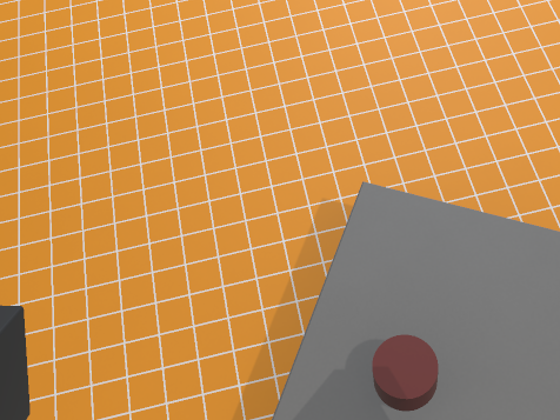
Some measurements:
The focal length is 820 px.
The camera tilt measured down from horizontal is 59°.
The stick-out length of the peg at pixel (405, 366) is 0.009 meters.
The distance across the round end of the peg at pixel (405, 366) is 0.015 meters.
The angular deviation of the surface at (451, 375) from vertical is 90°.
